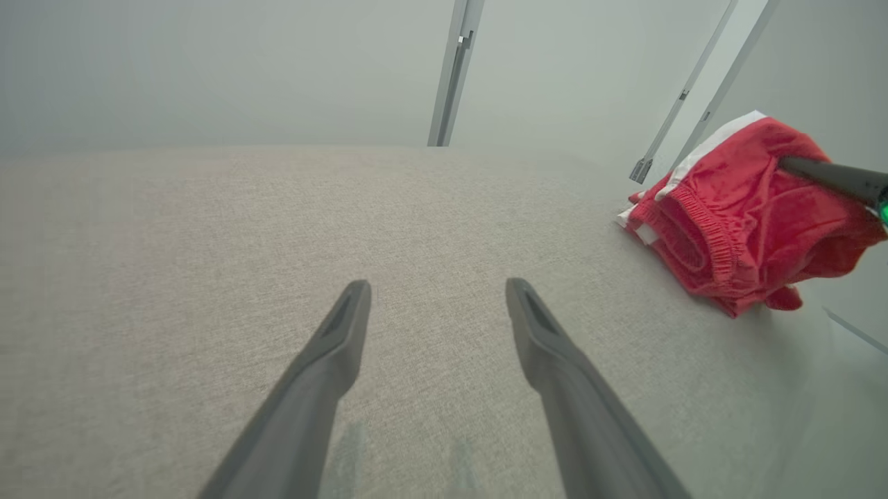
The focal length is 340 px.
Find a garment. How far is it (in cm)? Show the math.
Pixel: (750, 231)
Opposite edges: (691, 152), (798, 281)
Size in the image = √((798 - 691)² + (281 - 152)²) = 168 px
Physical size ≈ 14.4 cm
Distance from the camera = focal length × physical size / size in the image = 340 × 14.4 / 168 = 29.1 cm
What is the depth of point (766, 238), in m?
0.280
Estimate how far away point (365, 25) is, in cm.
57.8
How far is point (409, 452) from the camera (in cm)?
14.5
